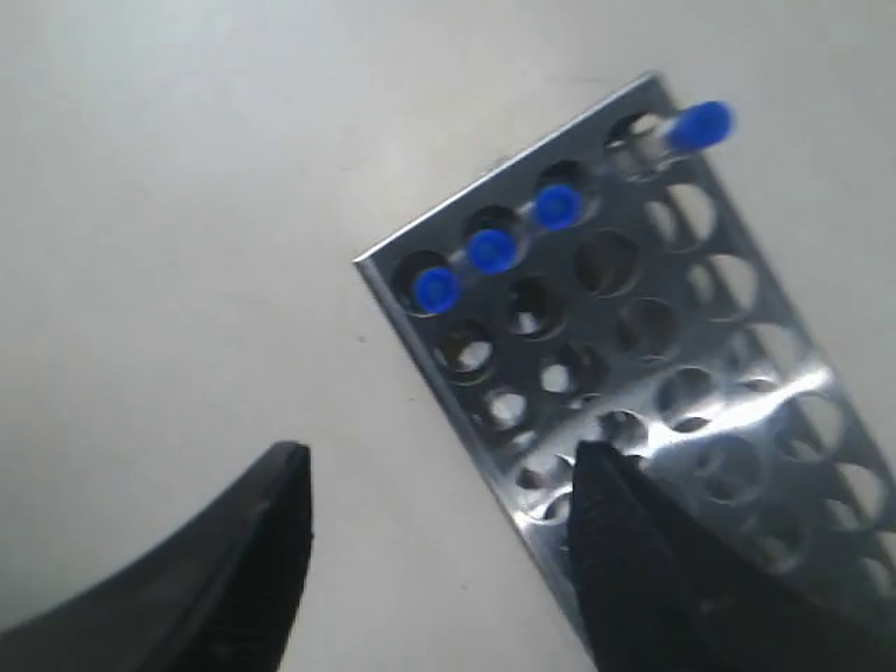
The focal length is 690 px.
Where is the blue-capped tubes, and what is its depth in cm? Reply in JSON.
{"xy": [490, 251], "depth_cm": 18.4}
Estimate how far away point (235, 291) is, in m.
0.31
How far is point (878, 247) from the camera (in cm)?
30.2
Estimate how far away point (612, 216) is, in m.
0.22
